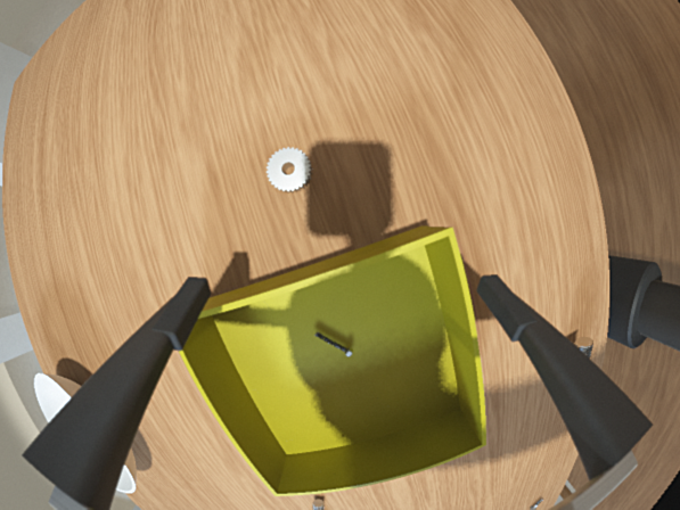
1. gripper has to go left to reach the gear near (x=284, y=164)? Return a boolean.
True
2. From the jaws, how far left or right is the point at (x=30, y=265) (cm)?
34.1 cm to the left or so.
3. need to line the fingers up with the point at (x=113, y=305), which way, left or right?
Left, no doubt.
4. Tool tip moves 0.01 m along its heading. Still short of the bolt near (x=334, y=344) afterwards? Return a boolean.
True
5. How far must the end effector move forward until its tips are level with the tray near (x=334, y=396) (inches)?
The tray near (x=334, y=396): 0.4 in.
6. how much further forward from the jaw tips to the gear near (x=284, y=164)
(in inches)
Approximately 2.3 in.
